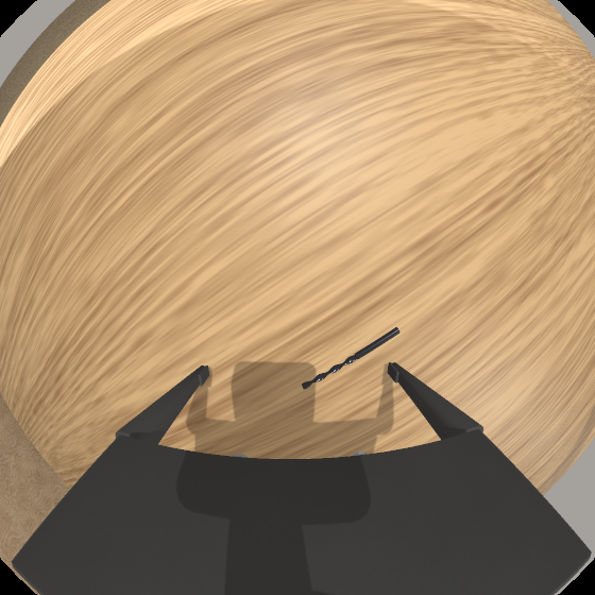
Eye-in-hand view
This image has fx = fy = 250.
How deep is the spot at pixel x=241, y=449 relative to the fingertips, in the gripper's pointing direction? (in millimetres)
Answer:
Estimated 8 millimetres.
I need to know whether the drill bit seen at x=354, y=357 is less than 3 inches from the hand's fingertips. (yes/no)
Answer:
Yes
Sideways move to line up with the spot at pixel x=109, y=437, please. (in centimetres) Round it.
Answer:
18 centimetres left, roughly.
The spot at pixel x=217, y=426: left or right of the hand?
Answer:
Left, that's it.
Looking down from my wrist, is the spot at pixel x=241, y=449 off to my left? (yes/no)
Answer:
Yes
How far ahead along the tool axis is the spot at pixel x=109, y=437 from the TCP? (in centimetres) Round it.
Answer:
It's 1 centimetre.
